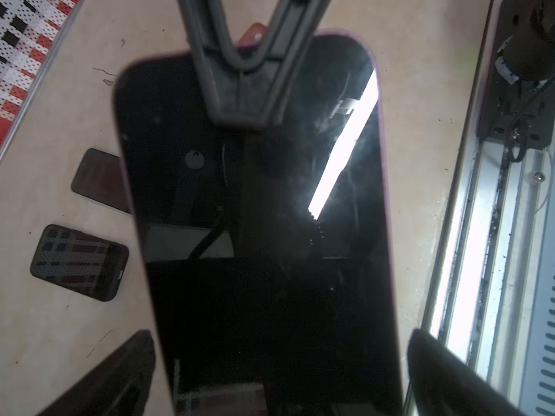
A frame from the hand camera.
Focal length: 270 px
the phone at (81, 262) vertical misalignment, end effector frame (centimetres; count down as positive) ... 16.5
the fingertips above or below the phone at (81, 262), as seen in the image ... below
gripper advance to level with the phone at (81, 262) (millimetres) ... 244
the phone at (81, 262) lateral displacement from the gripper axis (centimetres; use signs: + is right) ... -28.3
